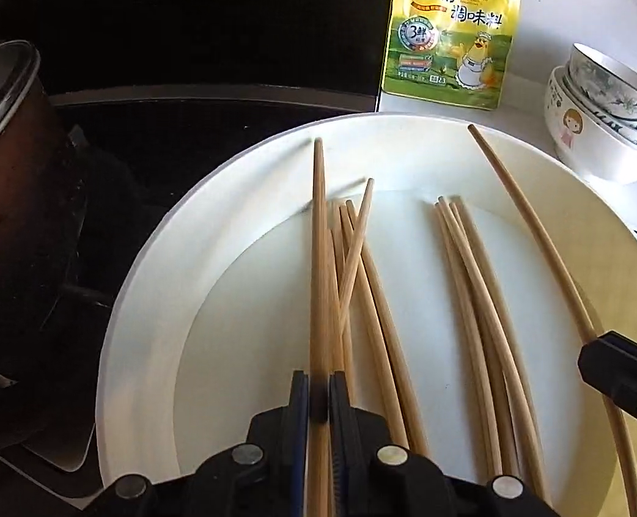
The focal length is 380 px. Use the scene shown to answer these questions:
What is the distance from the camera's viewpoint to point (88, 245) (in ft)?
0.59

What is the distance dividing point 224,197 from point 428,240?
120mm

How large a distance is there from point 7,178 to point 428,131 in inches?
8.41

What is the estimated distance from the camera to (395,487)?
6.7 cm

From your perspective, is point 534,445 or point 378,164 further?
point 378,164

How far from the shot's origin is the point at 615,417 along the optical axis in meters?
0.10

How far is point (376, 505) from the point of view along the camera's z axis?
6.4cm

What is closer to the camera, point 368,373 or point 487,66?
point 368,373

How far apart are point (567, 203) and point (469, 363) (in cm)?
11.7

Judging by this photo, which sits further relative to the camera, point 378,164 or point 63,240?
point 378,164

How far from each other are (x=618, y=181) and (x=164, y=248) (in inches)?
14.68

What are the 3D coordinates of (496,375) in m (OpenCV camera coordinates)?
(0.094, 0.060, 0.174)

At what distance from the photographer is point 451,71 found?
318 mm

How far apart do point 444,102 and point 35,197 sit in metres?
0.36

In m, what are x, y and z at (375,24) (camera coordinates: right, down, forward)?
(0.046, -0.193, 0.261)

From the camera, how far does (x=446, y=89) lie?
33.1 cm

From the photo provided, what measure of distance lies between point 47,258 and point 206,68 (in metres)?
0.26

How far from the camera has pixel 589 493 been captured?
13.7 centimetres

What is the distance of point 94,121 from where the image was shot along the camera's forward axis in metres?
0.33

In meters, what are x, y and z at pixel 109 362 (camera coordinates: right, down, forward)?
(-0.078, 0.037, 0.120)

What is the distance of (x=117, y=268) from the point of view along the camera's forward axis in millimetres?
184
